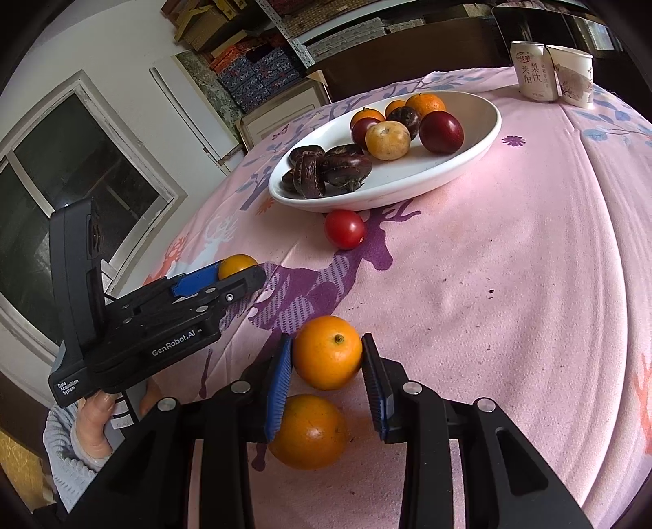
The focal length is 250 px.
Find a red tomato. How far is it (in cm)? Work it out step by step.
Location: (345, 228)
Edges: (324, 229), (366, 229)
Size in the image = 366 - 324 = 42 px
True size ~ 2.9 cm
Distance = focal length * true size / size in the image = 250 * 2.9 / 42 = 17.3 cm
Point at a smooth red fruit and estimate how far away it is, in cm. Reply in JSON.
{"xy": [440, 129], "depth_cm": 16.8}
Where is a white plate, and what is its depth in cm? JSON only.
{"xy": [399, 188], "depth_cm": 14.5}
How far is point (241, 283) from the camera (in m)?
0.169
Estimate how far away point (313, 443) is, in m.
0.086
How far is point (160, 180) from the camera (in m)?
1.106
